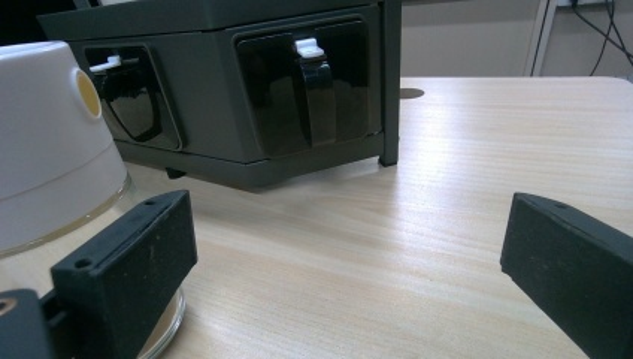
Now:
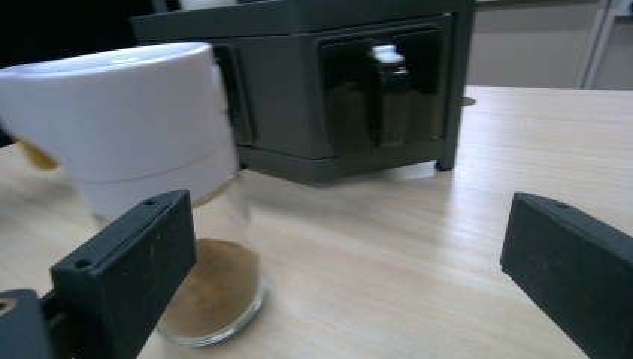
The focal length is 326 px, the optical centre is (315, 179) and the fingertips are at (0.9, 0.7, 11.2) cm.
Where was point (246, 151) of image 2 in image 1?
[181, 158]
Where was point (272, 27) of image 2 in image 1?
[187, 23]
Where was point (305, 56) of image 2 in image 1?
[223, 53]
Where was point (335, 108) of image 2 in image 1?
[263, 107]
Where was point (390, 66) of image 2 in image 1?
[312, 61]
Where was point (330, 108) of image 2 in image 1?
[257, 107]
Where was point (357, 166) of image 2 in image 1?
[295, 167]
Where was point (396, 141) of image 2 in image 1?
[328, 139]
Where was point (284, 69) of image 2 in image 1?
[204, 68]
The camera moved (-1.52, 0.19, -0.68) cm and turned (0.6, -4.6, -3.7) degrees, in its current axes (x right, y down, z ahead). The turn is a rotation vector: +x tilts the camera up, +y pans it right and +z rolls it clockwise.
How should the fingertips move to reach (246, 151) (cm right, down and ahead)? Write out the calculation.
Match in image 1: (181, 158)
Lens distortion: small
Without the rotation = (181, 158) rotated by (-0.6, 4.6, 3.7) degrees = (212, 154)
Shift in x = 212 - 246 = -34 px
Pixels from centre = 212 - 315 = -103 px
Depth = (focal length · move right - pixels from centre · move ahead) / shift = (326 · (-1.52) - (-103) · (-0.68)) / (-34) = (-495.52 - 70.04) / (-34) = -565.56 / (-34) = 16.6 cm
Right of the camera = (x - centre x) · depth / focal length = (246 - 315) · 16.6 / 326 = -3.5 cm
Down from the camera = (y - centre y) · depth / focal length = (151 - 179) · 16.6 / 326 = -1.4 cm
Offset = (right, down, depth) - fingertips = (-3.5, -1.4, 16.6) - (0.9, 0.7, 11.2) = (-4.4, -2.1, 5.4) cm
Between the fingers? no
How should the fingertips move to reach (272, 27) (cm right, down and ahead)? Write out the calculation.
Match in image 1: (187, 23)
Lens distortion: small
Without the rotation = (187, 23) rotated by (-0.6, 4.6, 3.7) degrees = (227, 24)
Shift in x = 227 - 272 = -45 px
Pixels from centre = 227 - 315 = -88 px
Depth = (focal length · move right - pixels from centre · move ahead) / shift = (326 · (-1.52) - (-88) · (-0.68)) / (-45) = (-495.52 - 59.84) / (-45) = -555.36 / (-45) = 12.3 cm
Right of the camera = (x - centre x) · depth / focal length = (272 - 315) · 12.3 / 326 = -1.6 cm
Down from the camera = (y - centre y) · depth / focal length = (27 - 179) · 12.3 / 326 = -5.7 cm
Offset = (right, down, depth) - fingertips = (-1.6, -5.7, 12.3) - (0.9, 0.7, 11.2) = (-2.5, -6.4, 1.1) cm
Between the fingers? no
